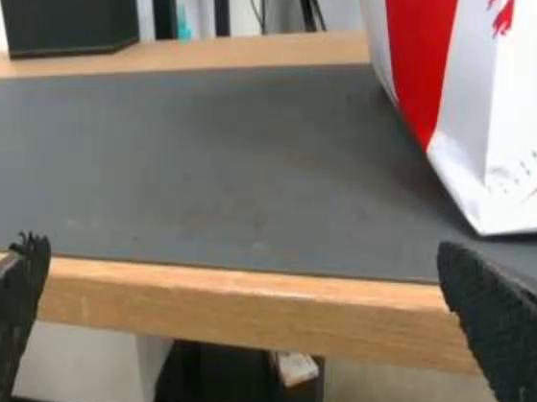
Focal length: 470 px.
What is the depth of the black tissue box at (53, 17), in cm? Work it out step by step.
Real size ≈ 22.9 cm
Edges: (4, 22), (136, 9)
Size in the image = sqrt((136 - 4)^2 + (22 - 9)^2) = 133 px
Depth = focal length * real size / size in the image = 470 * 22.9 / 133 = 80.9 cm
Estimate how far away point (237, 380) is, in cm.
127.9
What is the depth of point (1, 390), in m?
0.10
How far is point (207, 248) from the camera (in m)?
0.26
